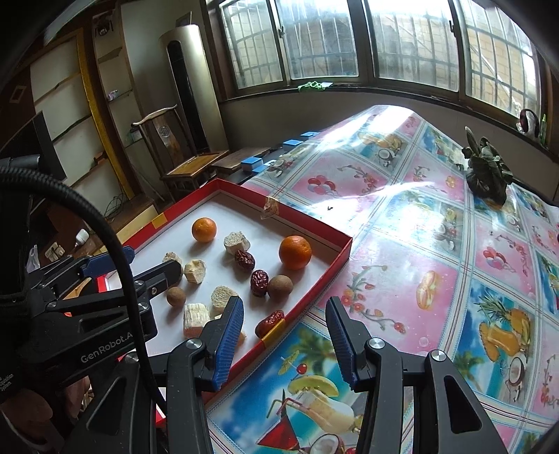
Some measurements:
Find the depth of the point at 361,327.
8.9 centimetres, roughly.
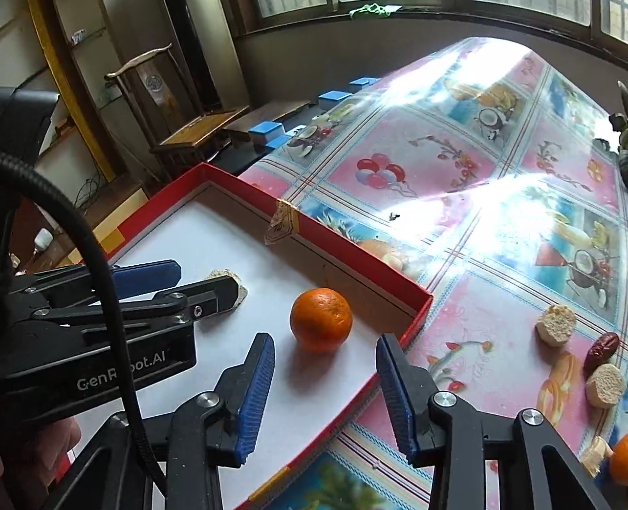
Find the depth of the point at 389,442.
13.0 centimetres, roughly.
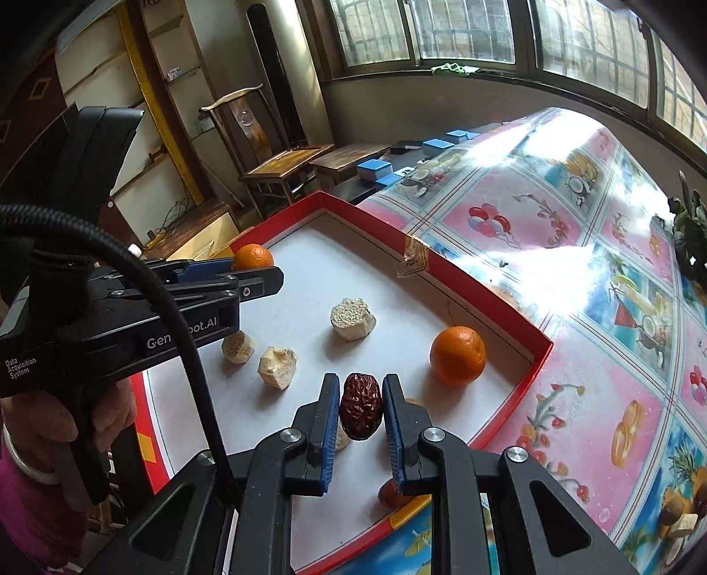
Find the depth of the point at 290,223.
27.1 centimetres, roughly.
